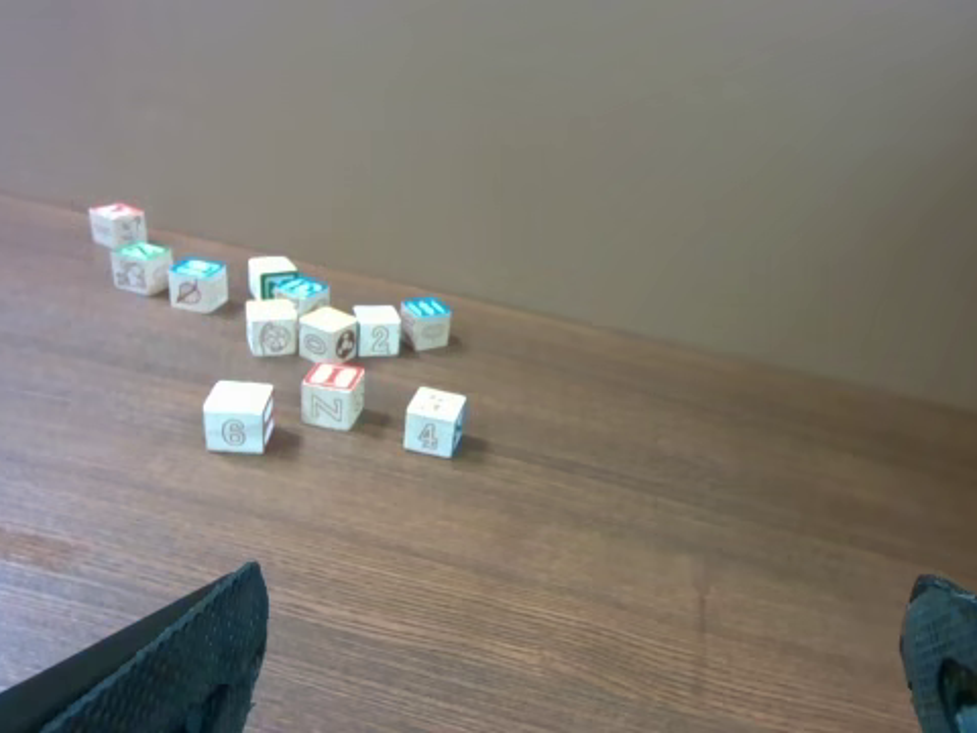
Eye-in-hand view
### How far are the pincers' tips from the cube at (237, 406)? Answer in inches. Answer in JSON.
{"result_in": 13.0}

